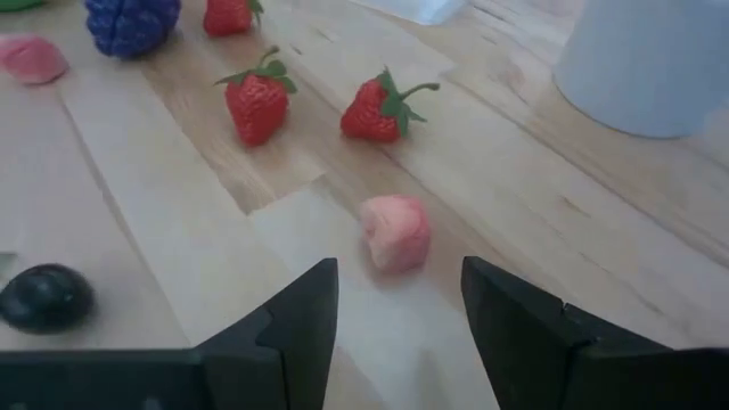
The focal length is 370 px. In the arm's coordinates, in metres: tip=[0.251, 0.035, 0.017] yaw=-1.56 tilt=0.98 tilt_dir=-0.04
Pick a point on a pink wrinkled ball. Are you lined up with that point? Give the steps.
Pink wrinkled ball: pixel (393, 218)
Where the gripper would land if lowered straight down: (384, 319)
Error right in the picture ≈ 0.002 m
Error up in the picture ≈ 0.034 m
Picture right, in the arm's axes = (cos(yaw), sin(yaw)) = (cos(-1.56), sin(-1.56)) = (0.011, -1.000)
Picture up, in the arm's axes = (-sin(yaw), cos(yaw)) = (1.000, 0.011)
Move = error right × picture right + error up × picture up = 0.002 × (0.011, -1.000) + 0.034 × (1.000, 0.011) = (0.034, -0.002) m
Target = tip + move = (0.251, 0.035) + (0.034, -0.002) = (0.285, 0.033) m
Distance to move = √(0.034² + (-0.002)²) = 0.034 m
Lined up (within 0.02 m)? 0.034 ≥ 0.02, so no
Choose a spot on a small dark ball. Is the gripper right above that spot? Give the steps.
Small dark ball: pixel (47, 296)
Where the gripper would land if lowered straight down: (384, 319)
Error right in the picture ≈ -0.115 m
Error up in the picture ≈ -0.002 m
Picture right, in the arm's axes = (cos(yaw), sin(yaw)) = (cos(-1.56), sin(-1.56)) = (0.011, -1.000)
Picture up, in the arm's axes = (-sin(yaw), cos(yaw)) = (1.000, 0.011)
Move = error right × picture right + error up × picture up = -0.115 × (0.011, -1.000) + (-0.002) × (1.000, 0.011) = (-0.003, 0.115) m
Target = tip + move = (0.251, 0.035) + (-0.003, 0.115) = (0.248, 0.150) m
Distance to move = √((-0.003)² + 0.115²) = 0.115 m
Lined up (within 0.02 m)? 0.115 ≥ 0.02, so no
